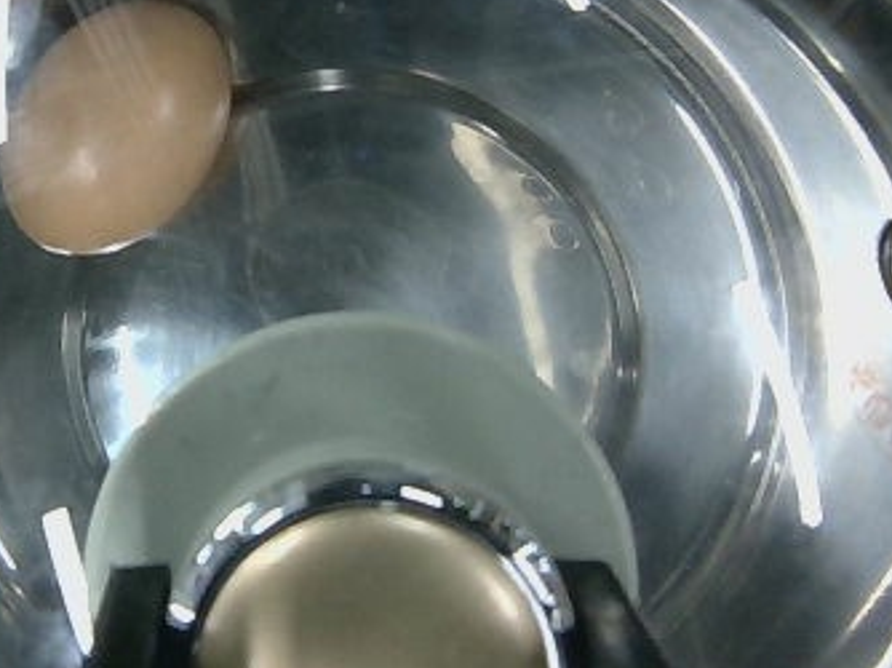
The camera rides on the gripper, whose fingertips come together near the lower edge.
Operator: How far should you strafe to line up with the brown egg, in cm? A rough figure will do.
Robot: Something like 4 cm to the left.
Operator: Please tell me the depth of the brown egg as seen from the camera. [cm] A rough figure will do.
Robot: Close to 25 cm.
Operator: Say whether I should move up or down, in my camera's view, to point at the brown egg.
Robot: Up from the camera's view.
